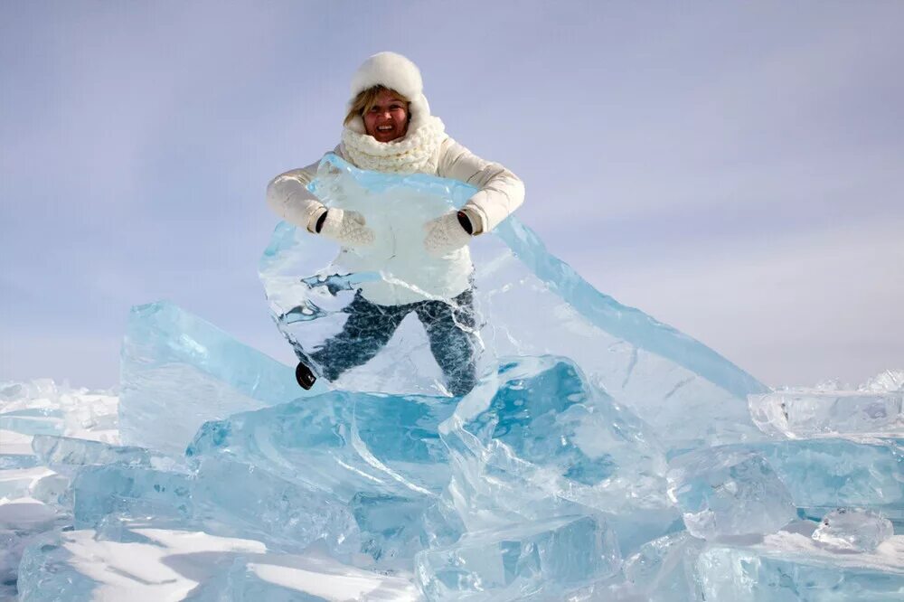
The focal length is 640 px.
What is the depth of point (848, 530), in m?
2.168
